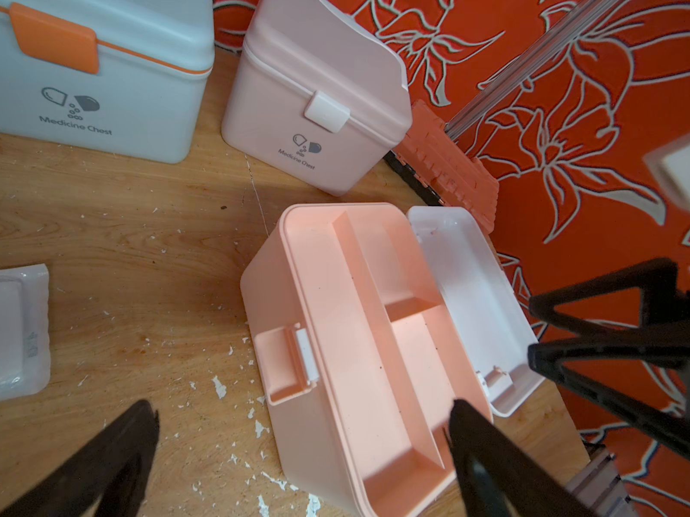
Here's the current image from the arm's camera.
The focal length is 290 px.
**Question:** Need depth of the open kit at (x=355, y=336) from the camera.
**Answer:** 25 centimeters

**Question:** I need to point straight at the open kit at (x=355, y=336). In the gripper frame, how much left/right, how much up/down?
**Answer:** right 5 centimeters and down 9 centimeters

